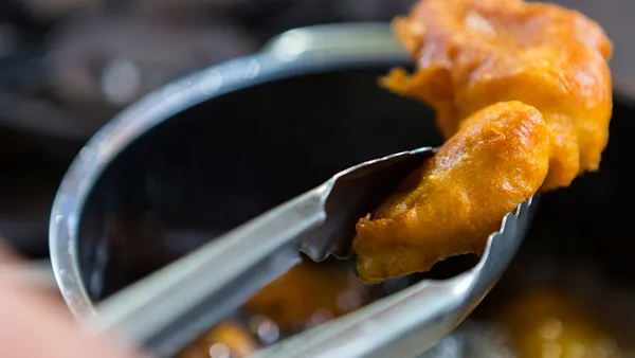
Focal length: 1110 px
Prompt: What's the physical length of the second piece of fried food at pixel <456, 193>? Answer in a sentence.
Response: At its longest, the second piece of fried food at pixel <456, 193> measures roughly 2.4 inches.

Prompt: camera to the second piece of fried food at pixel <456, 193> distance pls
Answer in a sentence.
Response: Measured from the camera, the second piece of fried food at pixel <456, 193> is 10.9 inches away.

